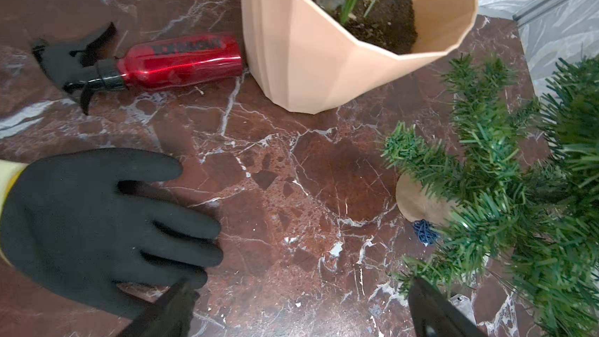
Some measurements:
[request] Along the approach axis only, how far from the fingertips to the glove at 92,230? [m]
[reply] 0.095 metres or so.
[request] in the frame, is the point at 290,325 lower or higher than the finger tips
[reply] In the frame, the point at 290,325 appears lower than the finger tips.
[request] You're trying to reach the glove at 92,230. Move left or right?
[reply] For the glove at 92,230, it's left.
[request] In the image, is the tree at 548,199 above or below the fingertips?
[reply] The tree at 548,199 appears above the fingertips in the image.
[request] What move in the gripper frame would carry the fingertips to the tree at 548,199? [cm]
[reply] It's 21.9 centimetres right, 3.9 centimetres down and 10.6 centimetres forward.
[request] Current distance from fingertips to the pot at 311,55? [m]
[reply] roughly 0.144 metres
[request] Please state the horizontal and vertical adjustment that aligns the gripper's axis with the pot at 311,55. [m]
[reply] To line the gripper up with the pot at 311,55 in its own frame, it should move 0.008 metres right and 0.071 metres up.
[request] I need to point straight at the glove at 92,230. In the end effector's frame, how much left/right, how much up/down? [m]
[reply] It's 0.182 metres left and 0.061 metres down.
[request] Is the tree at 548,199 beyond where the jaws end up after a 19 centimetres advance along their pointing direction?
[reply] No.
